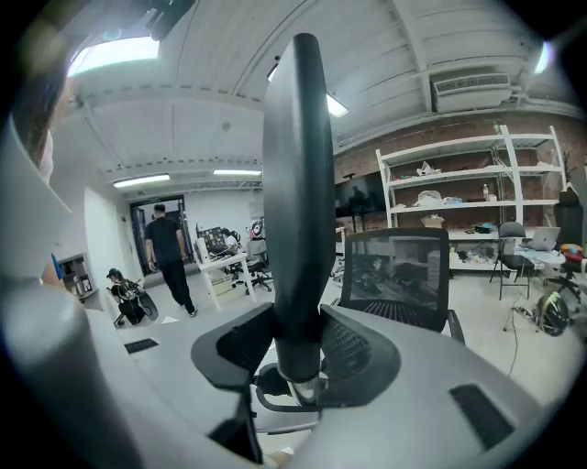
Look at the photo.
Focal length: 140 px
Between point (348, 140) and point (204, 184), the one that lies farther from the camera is point (204, 184).
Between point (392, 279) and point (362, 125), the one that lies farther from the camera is point (362, 125).
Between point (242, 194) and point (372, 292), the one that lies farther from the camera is point (242, 194).
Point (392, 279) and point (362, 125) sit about 3.51 m from each other.
